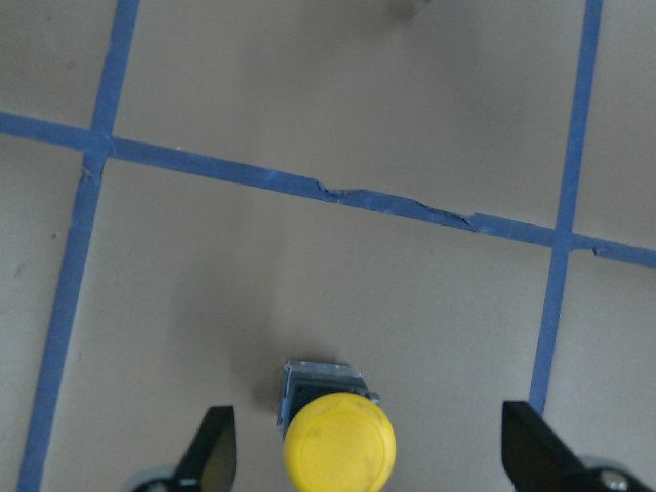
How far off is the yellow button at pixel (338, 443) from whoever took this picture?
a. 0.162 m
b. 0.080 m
a
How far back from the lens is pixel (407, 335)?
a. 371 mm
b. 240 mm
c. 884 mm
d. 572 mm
b
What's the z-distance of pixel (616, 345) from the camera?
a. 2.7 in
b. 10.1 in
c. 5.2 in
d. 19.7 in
b
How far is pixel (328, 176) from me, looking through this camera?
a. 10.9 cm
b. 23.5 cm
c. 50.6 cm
b
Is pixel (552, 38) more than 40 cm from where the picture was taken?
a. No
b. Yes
a
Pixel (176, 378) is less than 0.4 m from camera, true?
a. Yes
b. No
a
